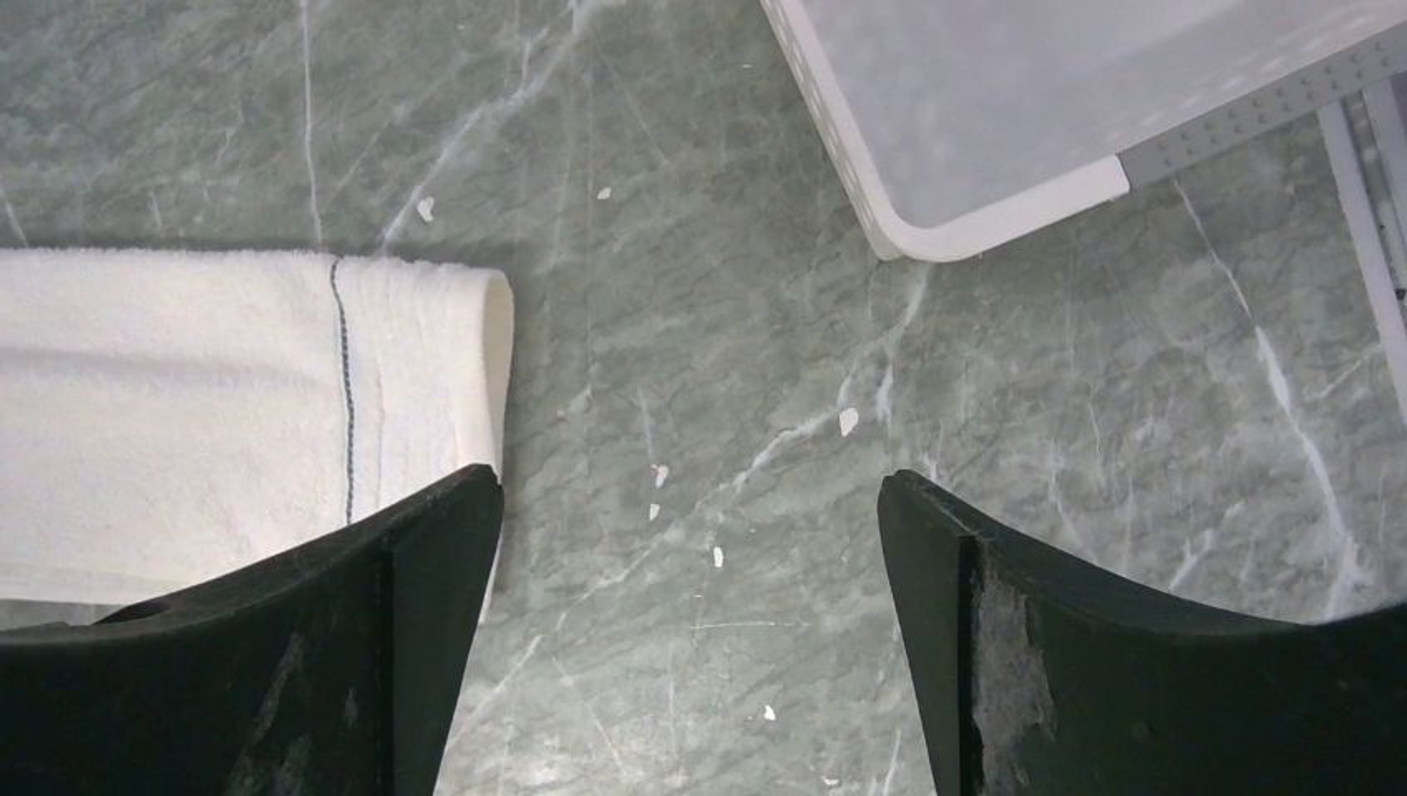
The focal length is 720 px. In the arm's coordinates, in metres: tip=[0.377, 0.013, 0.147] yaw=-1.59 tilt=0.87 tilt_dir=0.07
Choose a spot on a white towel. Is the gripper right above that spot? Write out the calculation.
White towel: at (203, 368)
Going straight down, the gripper lands at: (744, 440)
Offset right in the image ≈ -0.237 m
Offset up in the image ≈ 0.029 m
Image right, in the arm's axes = (cos(yaw), sin(yaw)) = (cos(-1.59), sin(-1.59)) = (-0.019, -1.000)
Image up, in the arm's axes = (-sin(yaw), cos(yaw)) = (1.000, -0.019)
Move = offset right × image right + offset up × image up = -0.237 × (-0.019, -1.000) + 0.029 × (1.000, -0.019) = (0.034, 0.236) m
Goal = tip + move = (0.377, 0.013) + (0.034, 0.236) = (0.411, 0.249) m
Distance to move = √(0.034² + 0.236²) = 0.238 m
Lined up (within 0.02 m)? 0.238 ≥ 0.02, so no
